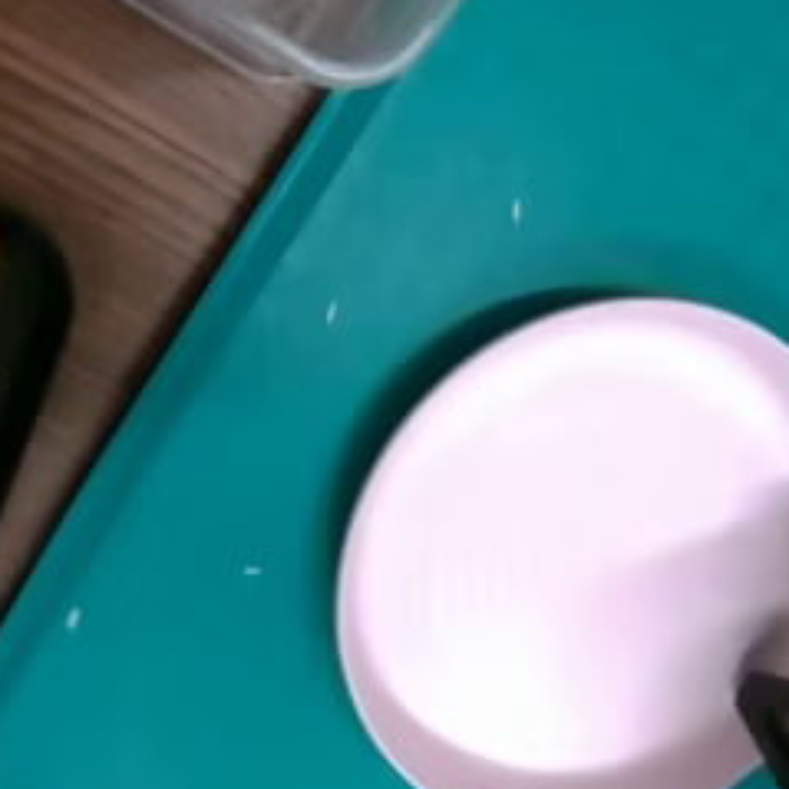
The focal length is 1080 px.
Input: Width across the white bowl, please. Tell me briefly.
Output: 18.8cm
